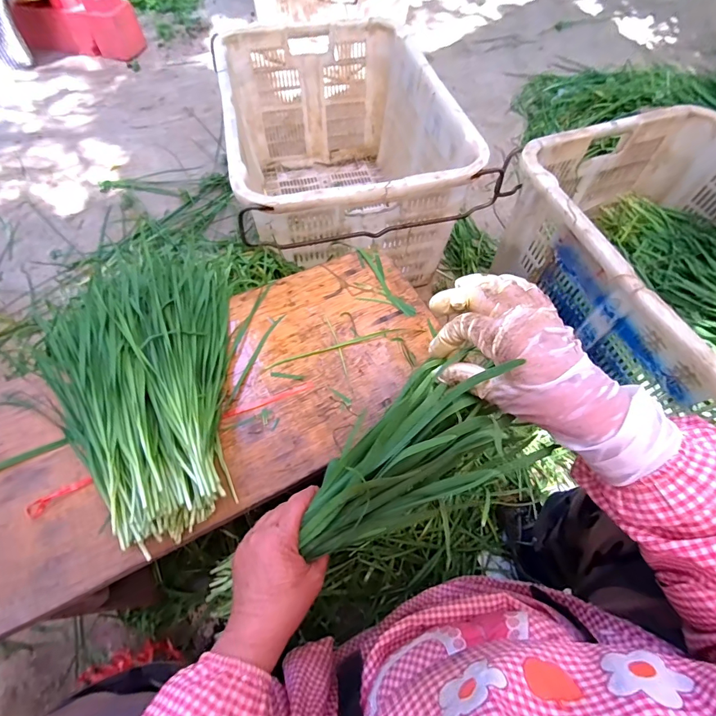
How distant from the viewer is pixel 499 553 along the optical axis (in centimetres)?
66.8

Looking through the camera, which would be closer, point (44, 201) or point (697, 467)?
point (697, 467)

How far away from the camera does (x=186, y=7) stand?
155.1cm

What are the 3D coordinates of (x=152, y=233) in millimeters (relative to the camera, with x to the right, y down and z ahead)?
(-537, -326, 991)

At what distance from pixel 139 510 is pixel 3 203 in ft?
3.755

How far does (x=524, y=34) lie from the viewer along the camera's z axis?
1.535m

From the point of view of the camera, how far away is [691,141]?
0.771 m

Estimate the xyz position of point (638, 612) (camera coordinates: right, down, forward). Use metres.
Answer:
(0.233, 0.211, 0.323)

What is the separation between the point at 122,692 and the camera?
0.305m

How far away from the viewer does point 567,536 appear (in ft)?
1.517

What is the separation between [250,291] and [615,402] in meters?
0.493

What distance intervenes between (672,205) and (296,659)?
1085mm

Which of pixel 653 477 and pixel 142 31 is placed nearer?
pixel 653 477

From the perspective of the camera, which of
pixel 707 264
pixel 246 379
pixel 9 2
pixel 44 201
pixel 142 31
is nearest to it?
pixel 246 379

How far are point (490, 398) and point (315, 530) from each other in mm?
185

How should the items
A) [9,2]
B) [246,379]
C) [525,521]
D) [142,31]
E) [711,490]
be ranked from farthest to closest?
[142,31] > [9,2] > [525,521] > [246,379] > [711,490]

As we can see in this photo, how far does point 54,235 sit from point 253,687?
3.787 ft

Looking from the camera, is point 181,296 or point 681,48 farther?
point 681,48

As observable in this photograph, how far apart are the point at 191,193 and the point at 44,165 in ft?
1.546

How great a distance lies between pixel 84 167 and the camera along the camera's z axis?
1.111 metres

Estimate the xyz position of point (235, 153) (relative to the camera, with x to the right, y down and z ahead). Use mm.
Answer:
(-216, -360, 668)

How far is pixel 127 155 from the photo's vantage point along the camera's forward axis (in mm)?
1151

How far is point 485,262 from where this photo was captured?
0.992 metres
